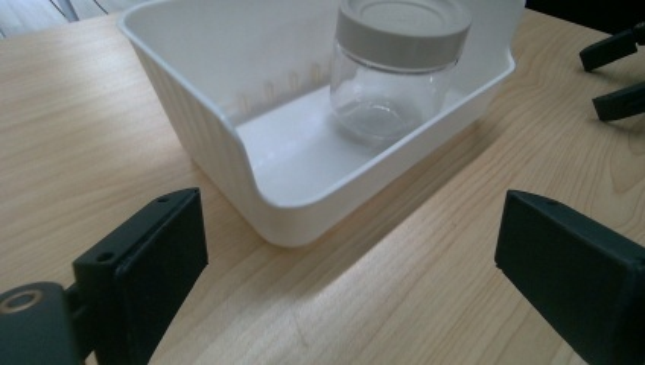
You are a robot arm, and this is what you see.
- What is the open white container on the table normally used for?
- It is normally used for storing and organizing small items.
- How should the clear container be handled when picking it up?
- Gently, with a steady, even grip.
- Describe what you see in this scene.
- A white plastic bin sits on a light wood-grain surface, with a clear jar with a pale lid inside it. Black gripper fingers show at the lower left and lower right, and two more dark objects are visible at the upper right.
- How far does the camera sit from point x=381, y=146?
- 9.3 inches.
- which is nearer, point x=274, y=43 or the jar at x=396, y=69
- The jar at x=396, y=69.
